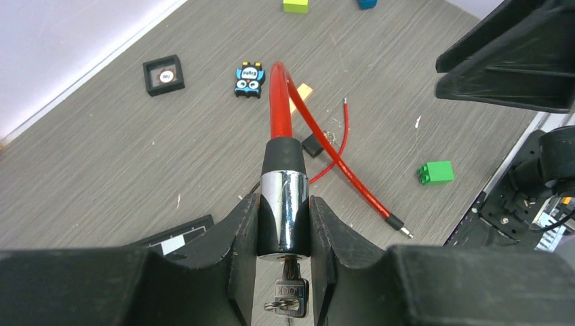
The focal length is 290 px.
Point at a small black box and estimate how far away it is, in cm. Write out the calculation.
Location: (162, 69)
Edge pixels: (145, 80), (182, 70)
Span in the image = √((182 − 145)² + (80 − 70)²) = 38 px
Physical span ≈ 7.4 cm
Distance from the camera = focal length × physical span / span in the image = 290 × 7.4 / 38 = 56.5 cm
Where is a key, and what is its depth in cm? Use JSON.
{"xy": [292, 285], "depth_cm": 12.3}
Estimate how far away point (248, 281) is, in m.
0.099
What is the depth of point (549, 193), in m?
0.436
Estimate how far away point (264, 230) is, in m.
0.129
